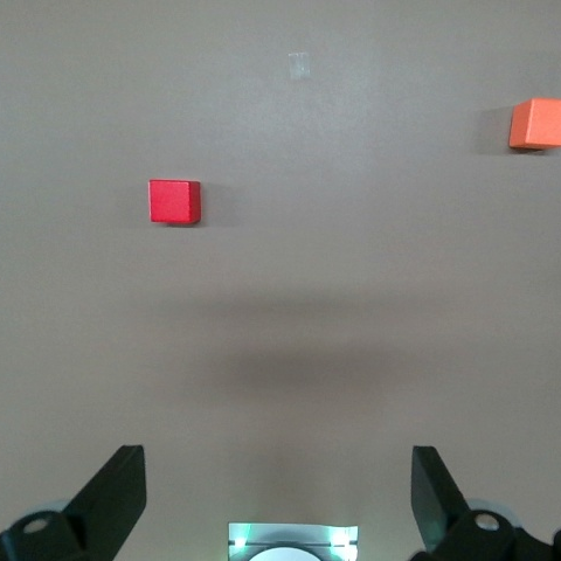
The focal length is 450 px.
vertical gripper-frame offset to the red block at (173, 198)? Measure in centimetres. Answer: 13.2 centimeters up
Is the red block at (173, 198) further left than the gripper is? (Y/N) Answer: Y
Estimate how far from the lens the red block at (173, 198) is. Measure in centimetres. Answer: about 52.8 centimeters
